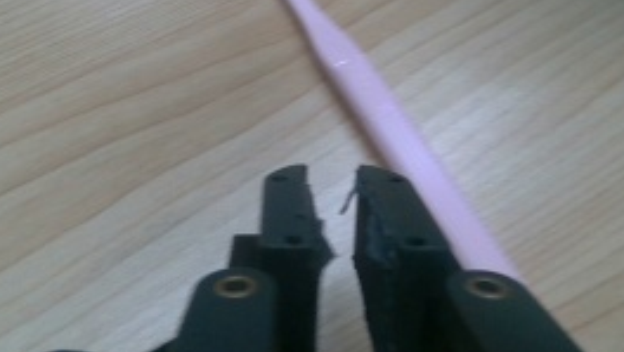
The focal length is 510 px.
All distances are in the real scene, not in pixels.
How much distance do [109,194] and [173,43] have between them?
0.054 m

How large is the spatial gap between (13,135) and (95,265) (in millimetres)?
47

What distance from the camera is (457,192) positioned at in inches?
5.62

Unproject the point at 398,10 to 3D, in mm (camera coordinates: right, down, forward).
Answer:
(28, -54, 175)

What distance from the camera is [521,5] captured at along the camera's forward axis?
180 mm

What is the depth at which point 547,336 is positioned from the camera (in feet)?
0.211

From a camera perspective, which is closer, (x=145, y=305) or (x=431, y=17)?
(x=145, y=305)

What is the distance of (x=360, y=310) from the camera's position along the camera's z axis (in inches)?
4.98

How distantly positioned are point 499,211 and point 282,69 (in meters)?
0.076

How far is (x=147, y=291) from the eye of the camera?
12.5 centimetres

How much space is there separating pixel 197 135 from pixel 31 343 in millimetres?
68

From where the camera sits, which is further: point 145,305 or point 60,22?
point 60,22

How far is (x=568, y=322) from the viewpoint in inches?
5.09

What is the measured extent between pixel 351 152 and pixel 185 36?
0.064m

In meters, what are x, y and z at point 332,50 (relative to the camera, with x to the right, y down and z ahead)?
(0.006, -0.038, 0.161)

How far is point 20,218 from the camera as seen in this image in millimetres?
131

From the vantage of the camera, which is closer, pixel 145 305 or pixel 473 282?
pixel 473 282

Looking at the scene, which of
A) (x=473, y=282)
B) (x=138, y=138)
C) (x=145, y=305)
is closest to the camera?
(x=473, y=282)

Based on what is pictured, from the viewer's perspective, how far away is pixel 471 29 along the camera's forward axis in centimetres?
17.3

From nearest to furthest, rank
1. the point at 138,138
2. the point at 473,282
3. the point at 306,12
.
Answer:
the point at 473,282, the point at 138,138, the point at 306,12

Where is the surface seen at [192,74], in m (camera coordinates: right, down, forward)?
(-0.036, -0.030, 0.156)

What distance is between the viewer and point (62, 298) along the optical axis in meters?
0.122

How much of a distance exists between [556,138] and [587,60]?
0.113 ft
